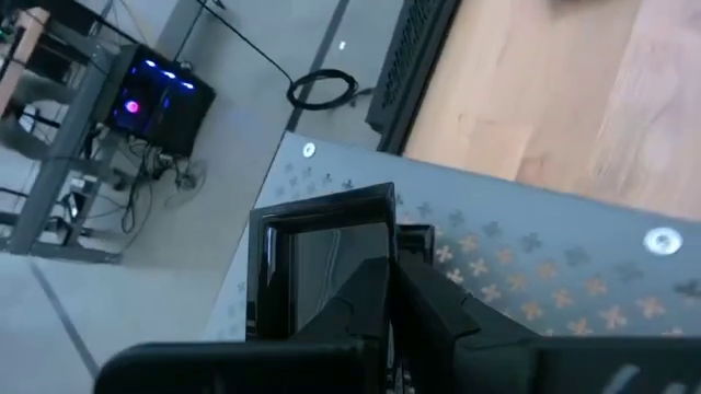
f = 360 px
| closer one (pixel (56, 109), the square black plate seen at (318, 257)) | square black plate seen at (318, 257) |
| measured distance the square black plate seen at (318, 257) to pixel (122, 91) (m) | 2.168 |
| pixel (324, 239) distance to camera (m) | 0.124 |
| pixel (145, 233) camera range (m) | 2.110 |
